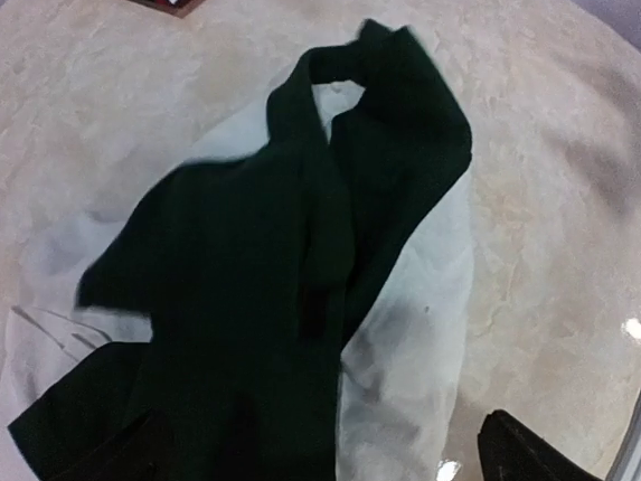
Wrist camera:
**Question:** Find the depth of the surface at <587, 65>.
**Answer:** 26.6 cm

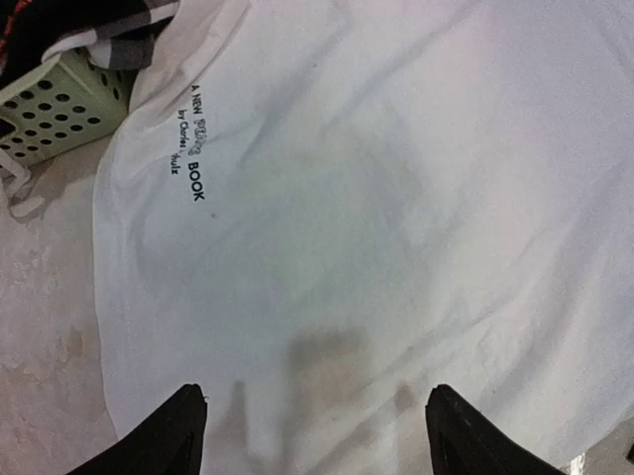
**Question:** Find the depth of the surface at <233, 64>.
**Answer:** 19.5 cm

